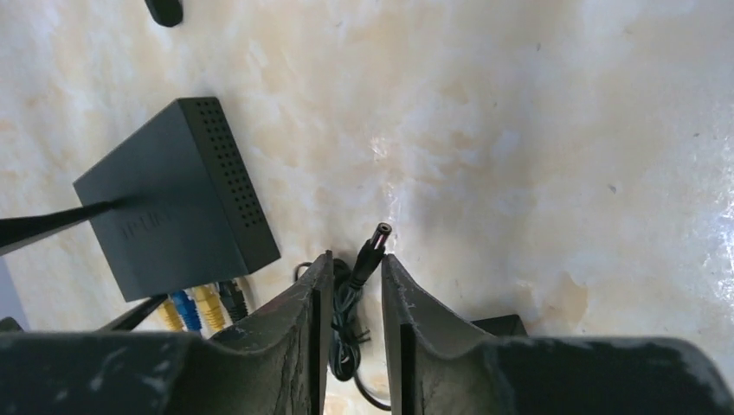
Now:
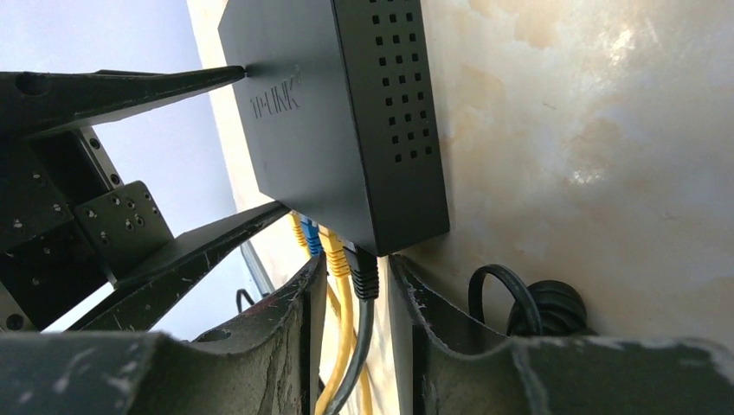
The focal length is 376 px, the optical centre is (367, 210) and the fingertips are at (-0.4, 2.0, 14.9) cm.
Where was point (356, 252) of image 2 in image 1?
[230, 293]
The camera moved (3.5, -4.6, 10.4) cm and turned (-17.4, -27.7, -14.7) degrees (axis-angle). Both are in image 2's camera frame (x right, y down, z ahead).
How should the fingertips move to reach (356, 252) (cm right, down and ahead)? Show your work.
In image 1: (230, 293)
Lens distortion: small
Without the rotation = (230, 293) rotated by (17.4, 27.7, 14.7) degrees = (417, 163)
Parallax in y = 163 - 252 = -89 px
Pixels from centre = 163 - 210 = -47 px
Depth = (focal length * move down - pixels from centre * move ahead) / parallax = (376 * (-4.6) - (-47) * 10.4) / (-89) = (-1729.6 - (-488.8)) / (-89) = -1240.8 / (-89) = 13.9 cm
Right of the camera = (x - centre x) * depth / focal length = (356 - 367) * 13.9 / 376 = -0.4 cm
Down from the camera = (y - centre y) * depth / focal length = (252 - 210) * 13.9 / 376 = 1.6 cm
From the fingertips = (right, down, depth) - fingertips = (-0.4, 1.6, 13.9) - (-0.4, 2.0, 14.9) = (0.0, -0.4, -1.0) cm
Between the fingers? maybe
